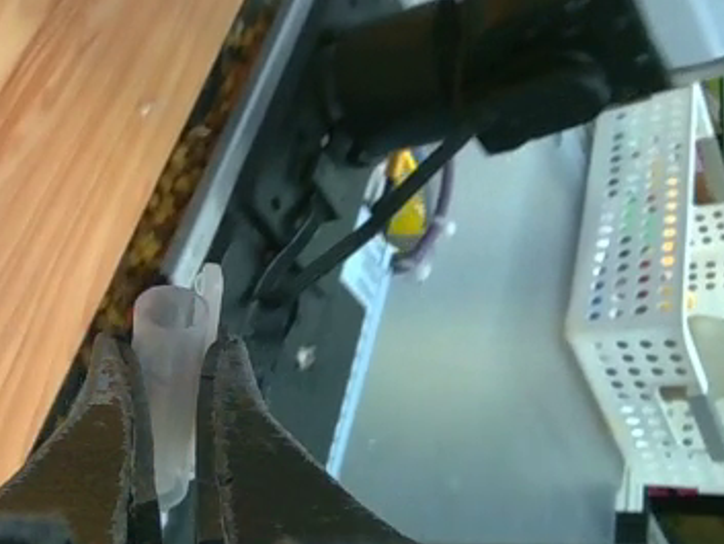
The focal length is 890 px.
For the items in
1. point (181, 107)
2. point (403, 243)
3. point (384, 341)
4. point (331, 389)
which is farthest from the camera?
point (403, 243)

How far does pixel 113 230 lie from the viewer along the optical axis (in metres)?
0.289

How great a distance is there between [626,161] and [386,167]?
390mm

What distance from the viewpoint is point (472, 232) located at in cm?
56.6

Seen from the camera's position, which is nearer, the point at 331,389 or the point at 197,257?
the point at 197,257

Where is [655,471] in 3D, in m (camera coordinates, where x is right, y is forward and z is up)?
(0.224, 0.754, -0.156)

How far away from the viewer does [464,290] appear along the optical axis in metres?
0.546

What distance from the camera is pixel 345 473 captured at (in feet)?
1.319

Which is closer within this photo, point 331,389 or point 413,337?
point 331,389

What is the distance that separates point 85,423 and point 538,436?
21.64 inches

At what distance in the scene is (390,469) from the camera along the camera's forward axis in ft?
1.442

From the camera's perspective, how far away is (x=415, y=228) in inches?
19.06

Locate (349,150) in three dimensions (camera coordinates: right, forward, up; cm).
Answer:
(-0.7, 41.6, 5.6)

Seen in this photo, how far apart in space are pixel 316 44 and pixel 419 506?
0.233 metres

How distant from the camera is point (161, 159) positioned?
1.035 ft

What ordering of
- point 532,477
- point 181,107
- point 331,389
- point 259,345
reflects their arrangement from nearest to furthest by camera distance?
point 181,107 < point 259,345 < point 331,389 < point 532,477

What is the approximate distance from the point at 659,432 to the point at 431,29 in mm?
448

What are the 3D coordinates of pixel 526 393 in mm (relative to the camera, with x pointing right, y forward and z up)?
(103, 612, -79)

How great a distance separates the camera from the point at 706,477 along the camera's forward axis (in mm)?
736

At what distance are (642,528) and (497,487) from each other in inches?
9.93

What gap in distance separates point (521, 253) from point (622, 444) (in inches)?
8.22

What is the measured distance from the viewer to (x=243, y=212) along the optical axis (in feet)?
1.166

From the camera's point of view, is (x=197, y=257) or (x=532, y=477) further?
(x=532, y=477)
